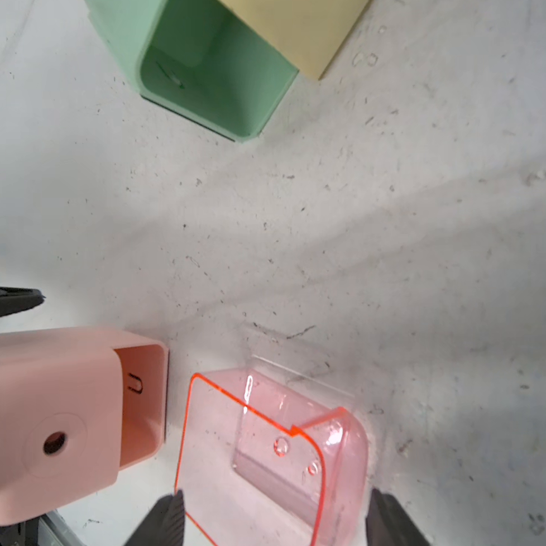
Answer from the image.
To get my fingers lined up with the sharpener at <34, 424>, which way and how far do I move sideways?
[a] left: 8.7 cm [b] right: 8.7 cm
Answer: [a]
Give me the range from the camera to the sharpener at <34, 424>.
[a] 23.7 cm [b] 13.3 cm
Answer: [b]
